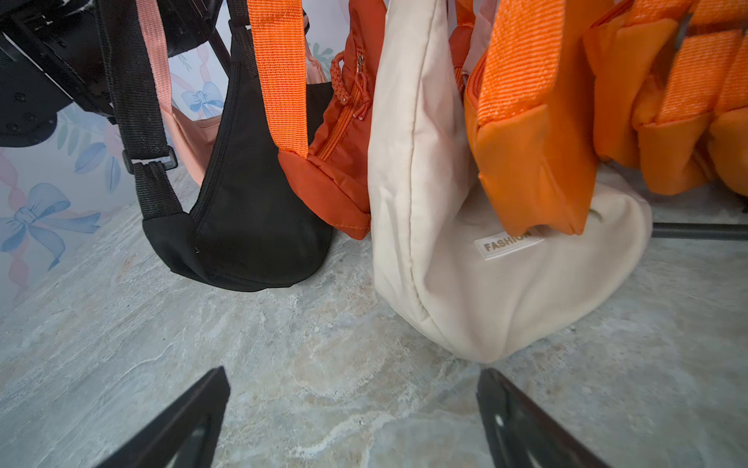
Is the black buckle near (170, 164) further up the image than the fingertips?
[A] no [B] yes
[B]
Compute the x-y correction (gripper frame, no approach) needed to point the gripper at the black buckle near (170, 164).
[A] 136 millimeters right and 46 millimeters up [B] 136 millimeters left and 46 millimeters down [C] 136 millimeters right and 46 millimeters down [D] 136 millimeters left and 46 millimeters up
[D]
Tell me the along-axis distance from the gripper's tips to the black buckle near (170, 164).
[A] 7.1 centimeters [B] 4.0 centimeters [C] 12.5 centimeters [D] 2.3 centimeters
[C]
